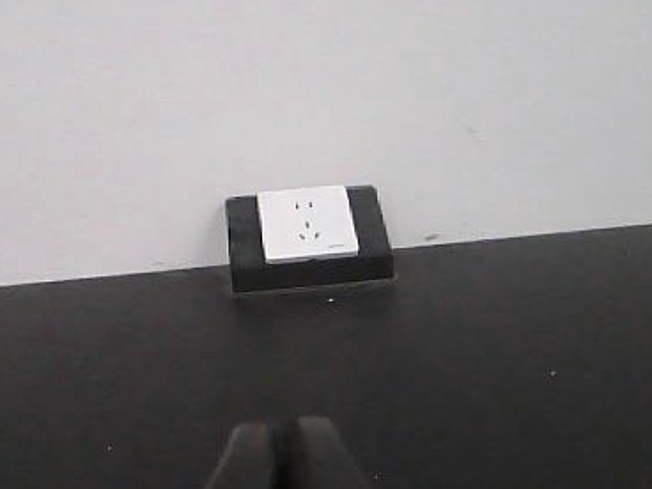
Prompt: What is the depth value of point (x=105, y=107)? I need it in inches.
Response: Maybe 31.4 in.

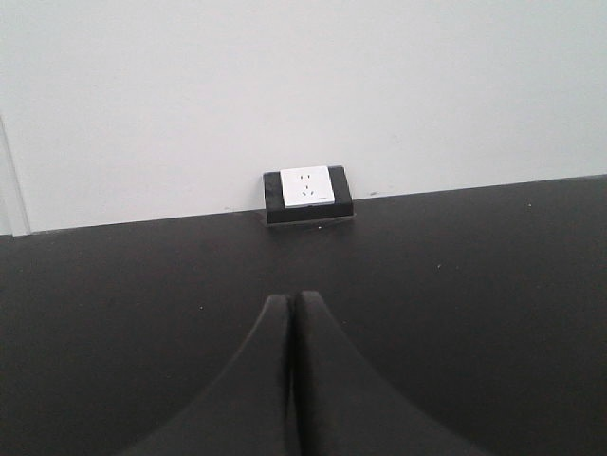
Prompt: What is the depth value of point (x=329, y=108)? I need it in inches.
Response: Maybe 32.2 in.

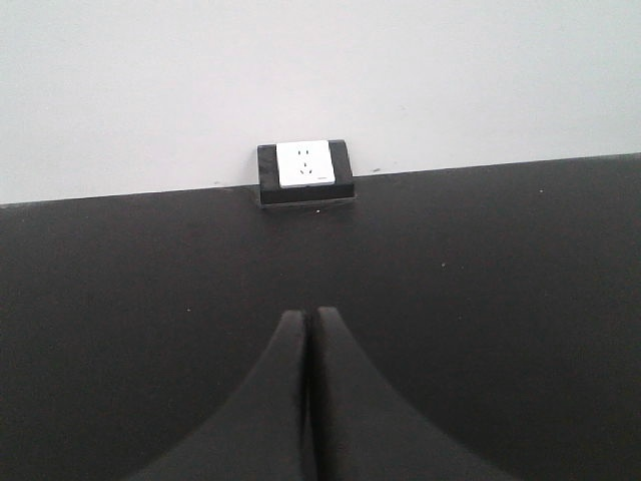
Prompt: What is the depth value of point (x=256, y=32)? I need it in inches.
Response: Maybe 28.7 in.

